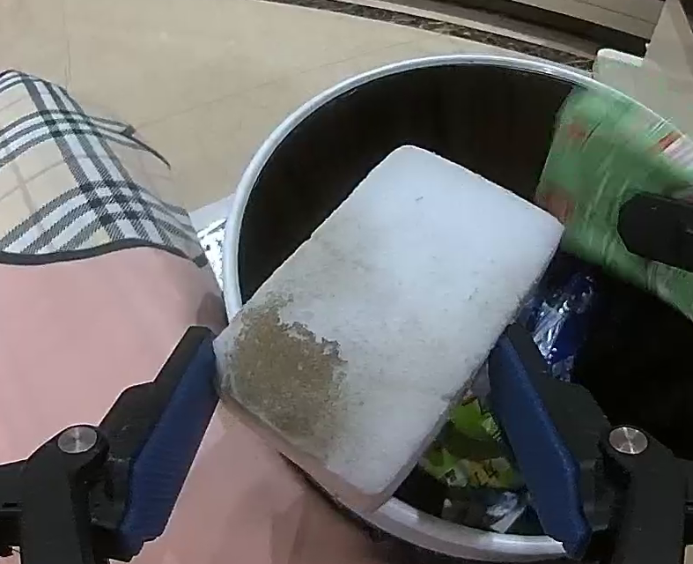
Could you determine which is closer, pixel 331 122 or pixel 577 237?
pixel 577 237

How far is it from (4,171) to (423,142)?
0.206 m

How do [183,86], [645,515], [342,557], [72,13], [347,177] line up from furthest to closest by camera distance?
[72,13] > [183,86] > [347,177] > [342,557] > [645,515]

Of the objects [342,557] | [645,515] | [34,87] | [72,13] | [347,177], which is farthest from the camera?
[72,13]

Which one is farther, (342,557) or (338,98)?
(338,98)

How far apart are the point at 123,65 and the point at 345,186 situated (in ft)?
3.306

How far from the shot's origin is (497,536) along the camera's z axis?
0.120 m

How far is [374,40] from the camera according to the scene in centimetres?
103.8

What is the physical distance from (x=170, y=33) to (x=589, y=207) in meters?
1.158

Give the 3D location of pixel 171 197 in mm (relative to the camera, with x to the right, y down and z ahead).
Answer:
(-90, -41, 266)

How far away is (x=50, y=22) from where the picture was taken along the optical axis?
1126 millimetres

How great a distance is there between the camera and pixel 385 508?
12.5cm

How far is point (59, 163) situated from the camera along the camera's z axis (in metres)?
0.228

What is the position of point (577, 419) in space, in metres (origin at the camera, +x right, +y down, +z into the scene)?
(0.038, 0.024, 0.083)

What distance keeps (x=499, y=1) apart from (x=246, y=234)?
110.4cm

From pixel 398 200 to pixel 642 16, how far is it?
1103 mm

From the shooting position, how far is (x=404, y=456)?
0.096 metres

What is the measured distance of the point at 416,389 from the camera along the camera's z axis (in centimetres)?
10.2

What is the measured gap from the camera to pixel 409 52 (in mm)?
1018

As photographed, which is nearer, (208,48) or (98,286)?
(98,286)

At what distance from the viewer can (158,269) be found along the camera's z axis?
7.92 inches

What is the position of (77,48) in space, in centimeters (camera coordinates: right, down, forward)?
(-63.1, -51.6, 106.1)

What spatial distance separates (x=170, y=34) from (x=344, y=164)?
1054mm
